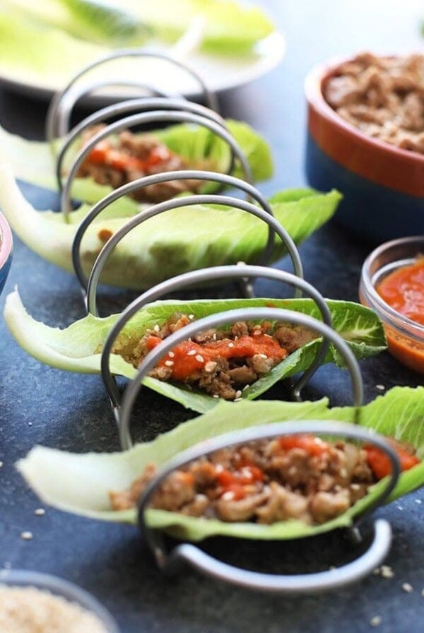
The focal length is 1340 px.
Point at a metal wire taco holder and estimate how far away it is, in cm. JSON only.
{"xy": [198, 278], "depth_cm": 48.4}
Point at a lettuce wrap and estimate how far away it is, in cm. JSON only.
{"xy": [95, 333], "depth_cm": 54.0}
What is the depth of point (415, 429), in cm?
50.7
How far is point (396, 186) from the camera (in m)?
0.626
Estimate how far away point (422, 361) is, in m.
0.572
